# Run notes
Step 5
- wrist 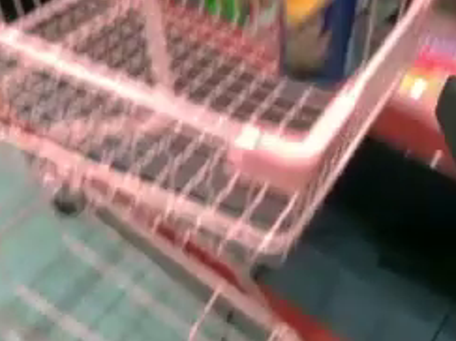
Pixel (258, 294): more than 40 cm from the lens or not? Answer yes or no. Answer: Yes
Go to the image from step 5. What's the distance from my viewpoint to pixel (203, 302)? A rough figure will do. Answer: Approximately 106 cm
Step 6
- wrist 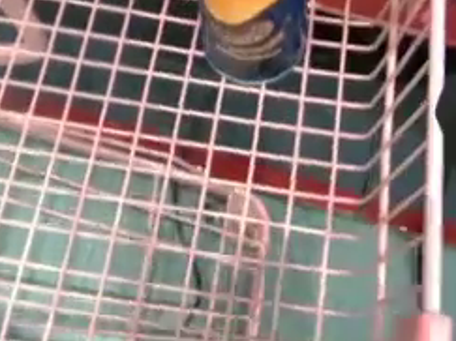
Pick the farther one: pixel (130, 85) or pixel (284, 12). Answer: Pixel (130, 85)
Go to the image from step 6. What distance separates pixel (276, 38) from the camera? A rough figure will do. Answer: Approximately 35 cm
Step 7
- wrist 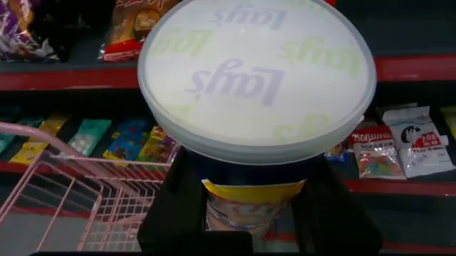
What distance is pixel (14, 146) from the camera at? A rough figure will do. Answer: Approximately 95 cm
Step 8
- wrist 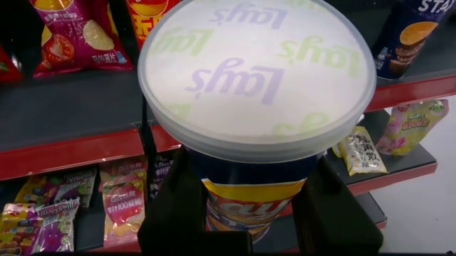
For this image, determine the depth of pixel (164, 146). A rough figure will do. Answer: Approximately 33 cm
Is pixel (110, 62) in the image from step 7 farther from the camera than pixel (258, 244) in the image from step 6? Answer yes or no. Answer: No
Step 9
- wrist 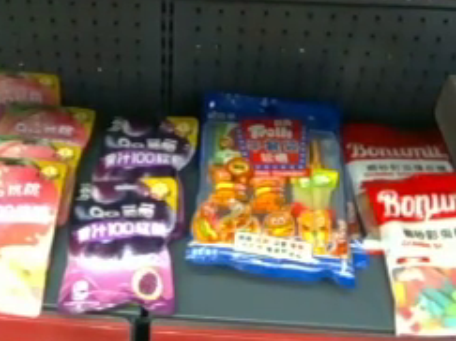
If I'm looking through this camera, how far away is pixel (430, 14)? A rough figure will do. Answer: Approximately 68 cm
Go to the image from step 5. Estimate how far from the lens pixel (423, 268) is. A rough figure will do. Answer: Approximately 104 cm
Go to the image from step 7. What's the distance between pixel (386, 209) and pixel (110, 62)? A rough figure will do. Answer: Approximately 119 cm
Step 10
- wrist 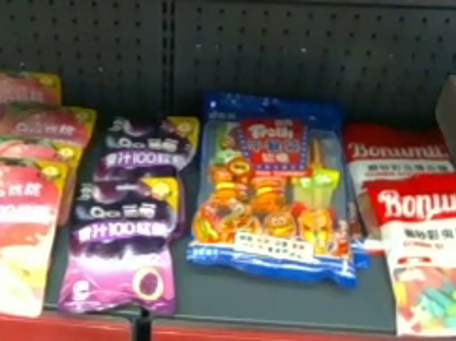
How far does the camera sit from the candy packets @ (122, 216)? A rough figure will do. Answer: Approximately 64 cm
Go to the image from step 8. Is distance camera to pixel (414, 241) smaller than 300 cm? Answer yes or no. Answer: Yes
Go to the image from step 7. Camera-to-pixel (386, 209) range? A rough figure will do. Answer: Approximately 101 cm
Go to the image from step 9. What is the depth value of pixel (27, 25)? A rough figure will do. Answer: Approximately 68 cm
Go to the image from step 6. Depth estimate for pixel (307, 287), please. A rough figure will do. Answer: Approximately 98 cm
